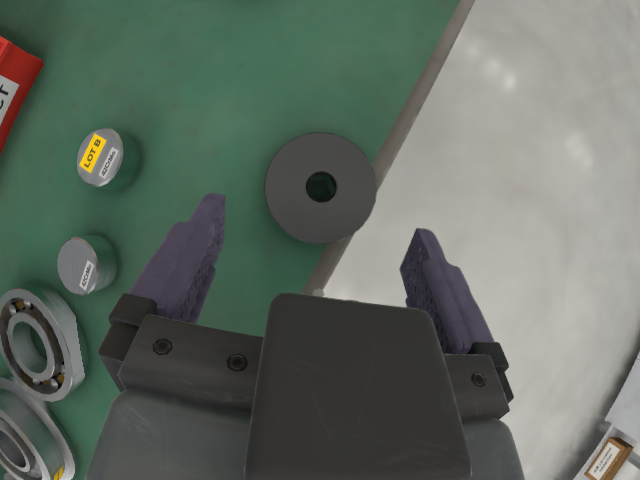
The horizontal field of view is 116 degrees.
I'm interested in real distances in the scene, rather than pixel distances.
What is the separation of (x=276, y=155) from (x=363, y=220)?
0.07 meters

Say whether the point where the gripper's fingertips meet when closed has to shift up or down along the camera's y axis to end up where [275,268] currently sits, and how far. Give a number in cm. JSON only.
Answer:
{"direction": "down", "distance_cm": 2.4}

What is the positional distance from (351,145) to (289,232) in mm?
68

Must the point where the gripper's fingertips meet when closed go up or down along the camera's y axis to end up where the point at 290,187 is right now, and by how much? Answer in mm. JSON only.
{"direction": "up", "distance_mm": 30}

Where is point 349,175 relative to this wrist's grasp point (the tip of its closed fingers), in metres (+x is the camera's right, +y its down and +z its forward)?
(0.019, -0.038, 0.038)

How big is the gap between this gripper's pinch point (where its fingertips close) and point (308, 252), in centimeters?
7.2

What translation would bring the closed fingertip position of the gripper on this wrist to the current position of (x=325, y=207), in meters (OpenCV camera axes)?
(0.004, -0.017, 0.038)

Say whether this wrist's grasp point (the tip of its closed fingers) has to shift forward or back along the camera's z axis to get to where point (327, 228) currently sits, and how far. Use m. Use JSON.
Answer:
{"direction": "forward", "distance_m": 0.039}

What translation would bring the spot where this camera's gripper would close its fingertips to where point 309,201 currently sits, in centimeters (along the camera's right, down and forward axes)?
(-0.6, -2.1, 3.7)

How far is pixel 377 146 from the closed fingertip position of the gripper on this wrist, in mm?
107

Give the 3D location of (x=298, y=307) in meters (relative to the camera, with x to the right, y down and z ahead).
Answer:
(-0.004, 0.011, 0.053)

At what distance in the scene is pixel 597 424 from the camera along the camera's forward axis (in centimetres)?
132.9

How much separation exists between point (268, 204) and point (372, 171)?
6.9cm

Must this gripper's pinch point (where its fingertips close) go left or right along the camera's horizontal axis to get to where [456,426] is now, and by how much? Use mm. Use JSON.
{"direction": "right", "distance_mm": 21}

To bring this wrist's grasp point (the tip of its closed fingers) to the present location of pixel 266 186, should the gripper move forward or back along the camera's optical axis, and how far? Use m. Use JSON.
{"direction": "forward", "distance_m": 0.034}

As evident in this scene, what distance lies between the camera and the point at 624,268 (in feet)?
4.11

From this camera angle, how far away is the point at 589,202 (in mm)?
1194

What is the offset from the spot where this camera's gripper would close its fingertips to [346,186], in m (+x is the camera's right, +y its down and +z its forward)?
(0.017, -0.031, 0.038)

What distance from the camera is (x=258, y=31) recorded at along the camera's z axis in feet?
0.71

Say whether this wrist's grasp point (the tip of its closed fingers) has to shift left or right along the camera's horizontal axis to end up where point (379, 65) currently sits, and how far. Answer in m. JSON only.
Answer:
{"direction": "right", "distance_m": 0.049}
